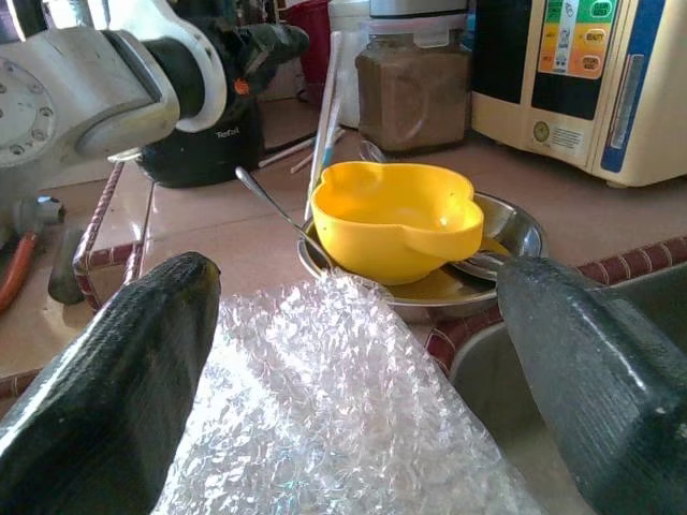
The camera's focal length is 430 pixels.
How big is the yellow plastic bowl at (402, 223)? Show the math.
Actual size ≈ 10.0 cm
Opposite edges: (315, 221), (481, 226)
Apparent size = √((481 − 315)² + (226 − 221)²) = 166 px
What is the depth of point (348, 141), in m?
0.589
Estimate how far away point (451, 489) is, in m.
0.135
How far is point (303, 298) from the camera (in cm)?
22.1
